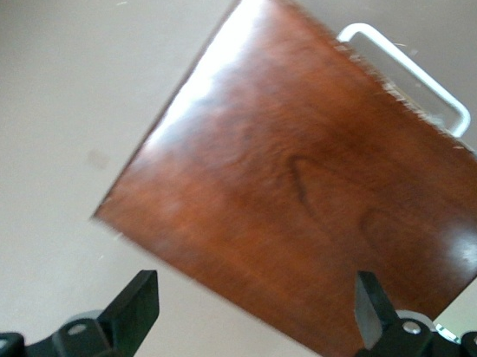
What lateral and vertical jog brings the TCP onto the line toward the handle (cm)? Count right and down as positive.
(+11.0, -20.5)
What's the camera depth reading for the handle (cm)?
47.3
